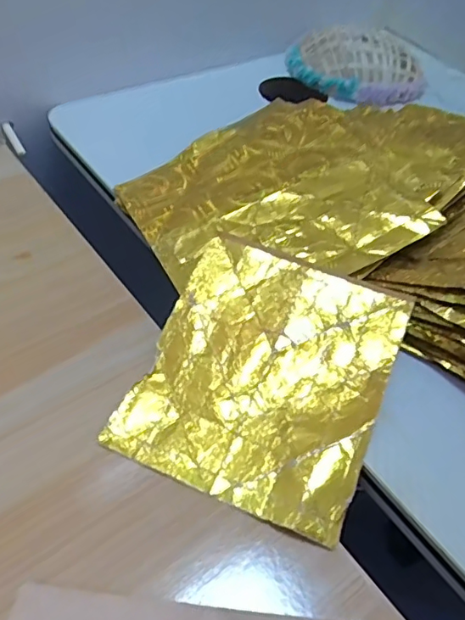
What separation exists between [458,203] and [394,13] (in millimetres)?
361

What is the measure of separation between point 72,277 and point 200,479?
0.144 m

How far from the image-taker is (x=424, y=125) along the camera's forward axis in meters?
0.403

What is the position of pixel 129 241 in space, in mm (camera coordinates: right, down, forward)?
(-62, -41, 324)

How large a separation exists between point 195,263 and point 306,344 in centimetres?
7.6

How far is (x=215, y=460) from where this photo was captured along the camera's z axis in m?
0.241

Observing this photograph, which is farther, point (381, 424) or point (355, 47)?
point (355, 47)

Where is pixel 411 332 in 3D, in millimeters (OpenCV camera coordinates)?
(92, 12, 279)

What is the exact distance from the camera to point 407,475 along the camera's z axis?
0.267 meters

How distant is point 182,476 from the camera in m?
0.237

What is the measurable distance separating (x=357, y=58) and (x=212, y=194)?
22.7 centimetres

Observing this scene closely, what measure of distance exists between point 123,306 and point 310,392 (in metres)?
0.114

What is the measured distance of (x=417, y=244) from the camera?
30.8 cm

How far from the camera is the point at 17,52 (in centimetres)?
86.5

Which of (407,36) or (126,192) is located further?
(407,36)

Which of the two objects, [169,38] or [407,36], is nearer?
[407,36]

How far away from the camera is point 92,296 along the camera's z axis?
306 mm

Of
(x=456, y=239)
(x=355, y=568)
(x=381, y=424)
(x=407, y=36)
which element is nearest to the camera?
(x=355, y=568)

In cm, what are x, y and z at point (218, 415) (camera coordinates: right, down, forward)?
(-0.7, 4.9, 25.3)

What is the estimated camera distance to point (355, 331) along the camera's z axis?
0.275m

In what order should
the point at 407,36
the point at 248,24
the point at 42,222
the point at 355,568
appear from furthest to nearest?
1. the point at 248,24
2. the point at 407,36
3. the point at 42,222
4. the point at 355,568

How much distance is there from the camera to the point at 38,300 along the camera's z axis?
30.5 centimetres
